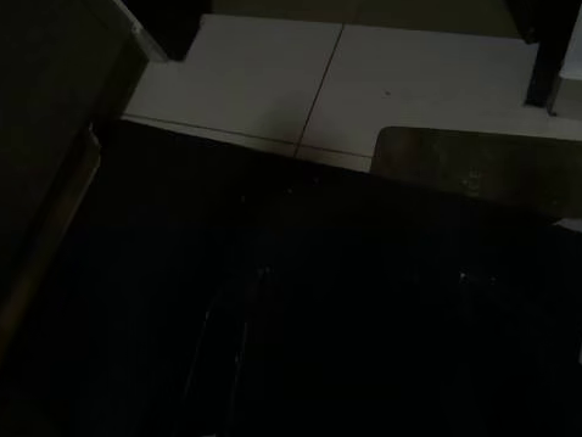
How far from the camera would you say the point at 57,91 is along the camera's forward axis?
0.84 m

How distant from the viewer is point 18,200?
0.83 metres

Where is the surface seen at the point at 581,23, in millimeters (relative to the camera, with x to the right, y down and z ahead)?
(362, -243, 585)

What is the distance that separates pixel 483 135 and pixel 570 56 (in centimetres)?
17.1

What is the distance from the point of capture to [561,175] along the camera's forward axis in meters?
0.70

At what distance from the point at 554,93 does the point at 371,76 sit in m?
0.31

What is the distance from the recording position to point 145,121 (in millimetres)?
984

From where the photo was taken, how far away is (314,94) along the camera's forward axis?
0.90 m

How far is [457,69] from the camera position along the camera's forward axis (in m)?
0.83

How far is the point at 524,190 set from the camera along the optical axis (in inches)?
28.12

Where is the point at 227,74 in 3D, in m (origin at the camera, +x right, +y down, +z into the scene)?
(-0.123, -0.282, 0.970)

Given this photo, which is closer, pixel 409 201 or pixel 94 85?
pixel 409 201

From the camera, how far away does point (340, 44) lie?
929 mm

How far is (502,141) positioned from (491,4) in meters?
0.29

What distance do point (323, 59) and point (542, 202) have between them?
47.3cm

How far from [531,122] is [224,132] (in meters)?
0.53

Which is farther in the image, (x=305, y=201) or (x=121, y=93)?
(x=121, y=93)

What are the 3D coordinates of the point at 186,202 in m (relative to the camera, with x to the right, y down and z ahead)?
(-0.183, -0.029, 0.887)

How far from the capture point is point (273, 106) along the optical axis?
2.998 ft

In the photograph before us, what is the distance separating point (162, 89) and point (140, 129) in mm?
97
